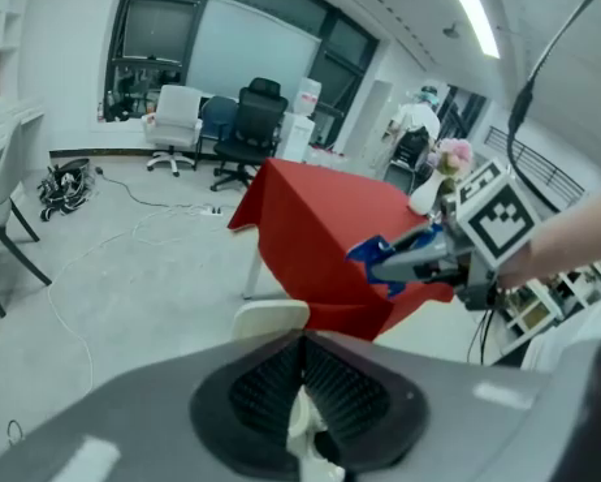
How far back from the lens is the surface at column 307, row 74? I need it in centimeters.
237.6
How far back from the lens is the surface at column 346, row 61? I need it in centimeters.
238.9
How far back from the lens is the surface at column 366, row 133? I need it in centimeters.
282.0
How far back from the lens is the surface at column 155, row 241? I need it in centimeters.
111.2
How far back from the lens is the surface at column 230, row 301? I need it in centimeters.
103.2
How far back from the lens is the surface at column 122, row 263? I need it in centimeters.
90.5
